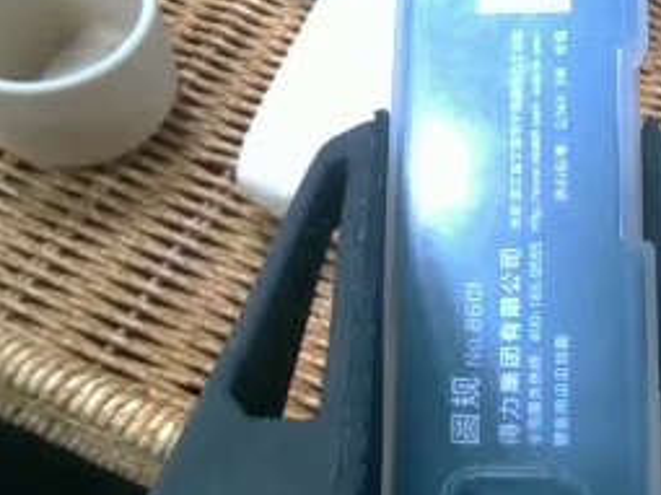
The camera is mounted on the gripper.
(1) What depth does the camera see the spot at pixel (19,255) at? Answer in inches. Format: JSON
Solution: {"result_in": 9.5}
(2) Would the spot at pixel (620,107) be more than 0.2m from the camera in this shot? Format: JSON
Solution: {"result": false}
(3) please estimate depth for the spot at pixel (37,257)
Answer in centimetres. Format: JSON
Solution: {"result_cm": 23.9}
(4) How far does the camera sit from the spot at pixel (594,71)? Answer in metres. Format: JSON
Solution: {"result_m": 0.106}
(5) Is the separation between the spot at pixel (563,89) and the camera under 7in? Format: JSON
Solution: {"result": true}
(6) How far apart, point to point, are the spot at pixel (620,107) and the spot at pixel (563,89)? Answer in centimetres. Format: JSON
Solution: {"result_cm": 0.8}
